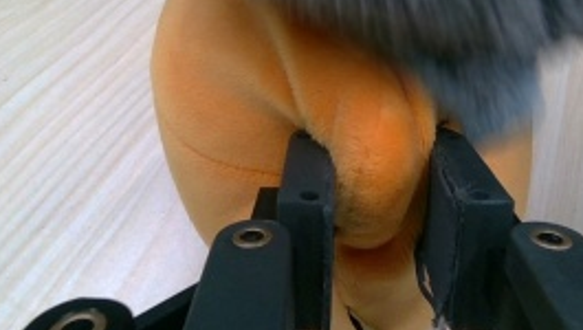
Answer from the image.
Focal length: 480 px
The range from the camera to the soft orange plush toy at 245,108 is 3.8 inches.
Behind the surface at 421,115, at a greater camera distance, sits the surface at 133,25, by 8.0 inches.
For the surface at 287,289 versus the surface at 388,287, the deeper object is the surface at 388,287.
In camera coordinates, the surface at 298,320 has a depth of 3.2 inches.
